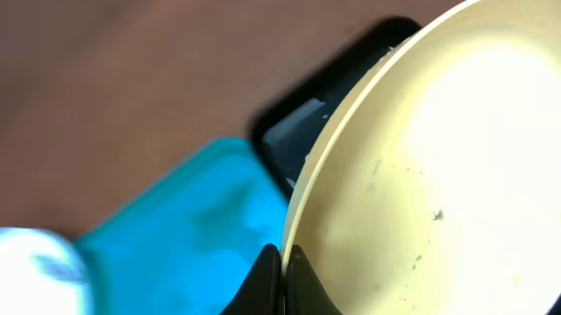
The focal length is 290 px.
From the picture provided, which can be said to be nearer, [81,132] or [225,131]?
[225,131]

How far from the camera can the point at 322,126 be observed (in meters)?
0.29

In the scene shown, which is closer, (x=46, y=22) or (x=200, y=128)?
(x=200, y=128)

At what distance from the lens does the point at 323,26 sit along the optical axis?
323 mm

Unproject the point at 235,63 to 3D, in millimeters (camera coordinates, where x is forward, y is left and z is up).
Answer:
(346, 57, 116)

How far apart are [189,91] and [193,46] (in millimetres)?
64

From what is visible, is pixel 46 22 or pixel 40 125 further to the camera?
pixel 40 125

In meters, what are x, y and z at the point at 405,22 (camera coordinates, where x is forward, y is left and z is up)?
(0.251, -0.110, 0.121)

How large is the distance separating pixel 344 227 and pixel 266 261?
0.04m

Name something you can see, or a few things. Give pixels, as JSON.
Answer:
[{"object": "yellow-green rimmed plate", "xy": [421, 175]}]

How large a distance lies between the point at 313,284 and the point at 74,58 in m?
0.51

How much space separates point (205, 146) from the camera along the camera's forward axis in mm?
328

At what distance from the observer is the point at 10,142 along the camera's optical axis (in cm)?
43.1

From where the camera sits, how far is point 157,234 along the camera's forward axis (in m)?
0.32

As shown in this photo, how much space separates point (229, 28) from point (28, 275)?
0.39m

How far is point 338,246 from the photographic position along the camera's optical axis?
10.8 cm

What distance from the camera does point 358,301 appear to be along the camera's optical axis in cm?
11.9

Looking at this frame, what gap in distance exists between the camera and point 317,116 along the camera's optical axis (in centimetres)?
29.6
